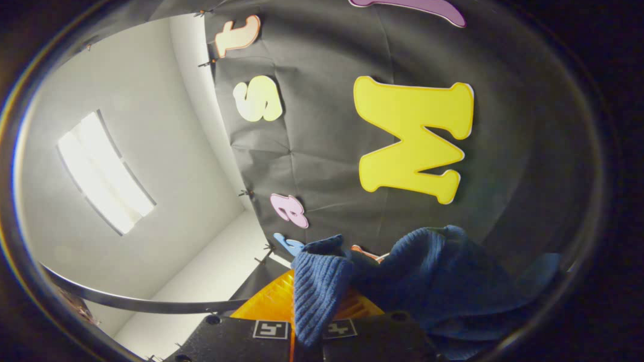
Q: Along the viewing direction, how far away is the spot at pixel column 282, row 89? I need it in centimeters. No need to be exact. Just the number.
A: 59
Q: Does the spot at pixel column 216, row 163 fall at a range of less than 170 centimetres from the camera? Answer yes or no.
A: no
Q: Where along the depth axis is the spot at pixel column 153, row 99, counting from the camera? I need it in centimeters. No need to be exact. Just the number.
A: 128
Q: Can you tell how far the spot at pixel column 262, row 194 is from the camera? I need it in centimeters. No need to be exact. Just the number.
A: 98
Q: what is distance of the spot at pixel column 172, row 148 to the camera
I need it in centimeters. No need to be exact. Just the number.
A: 164
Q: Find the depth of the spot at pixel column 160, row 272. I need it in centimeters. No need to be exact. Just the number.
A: 154
